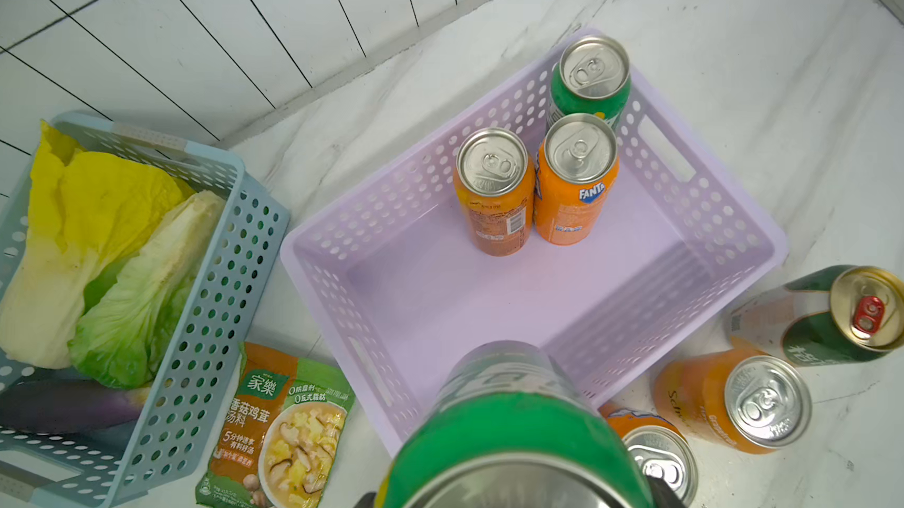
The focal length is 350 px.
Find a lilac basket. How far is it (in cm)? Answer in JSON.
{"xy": [460, 293], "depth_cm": 35.9}
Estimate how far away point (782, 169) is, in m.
0.36
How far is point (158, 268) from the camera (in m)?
0.30
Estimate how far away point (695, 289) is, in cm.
34.7
